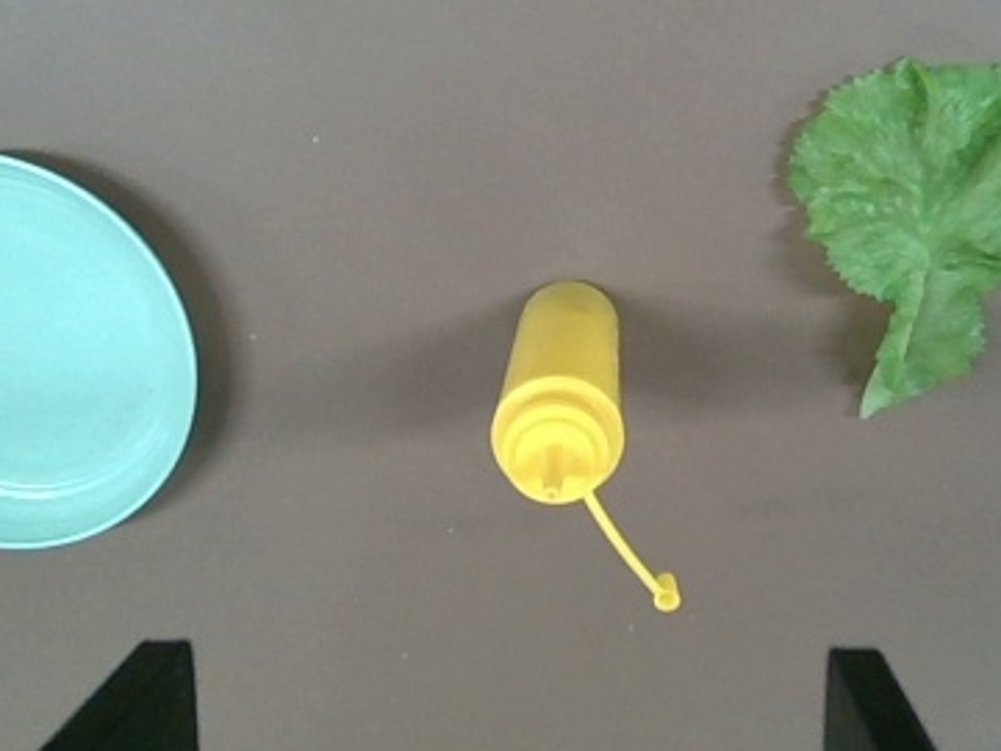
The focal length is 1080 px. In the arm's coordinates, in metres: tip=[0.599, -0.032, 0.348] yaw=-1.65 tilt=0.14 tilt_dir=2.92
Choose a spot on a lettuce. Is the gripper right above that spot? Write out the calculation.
Lettuce: at (927, 200)
Going straight down, the gripper lands at: (574, 223)
Offset right in the picture ≈ 0.160 m
Offset up in the picture ≈ 0.011 m
Picture right, in the arm's axes = (cos(yaw), sin(yaw)) = (cos(-1.65), sin(-1.65)) = (-0.079, -0.997)
Picture up, in the arm's axes = (-sin(yaw), cos(yaw)) = (0.997, -0.079)
Move = offset right · picture right + offset up · picture up = 0.160 · (-0.079, -0.997) + 0.011 · (0.997, -0.079) = (-0.002, -0.160) m
Target = tip + move = (0.599, -0.032) + (-0.002, -0.160) = (0.597, -0.192) m
Length of the move = √((-0.002)² + (-0.160)²) = 0.160 m
Lined up (within 0.02 m)? 0.160 ≥ 0.02, so no
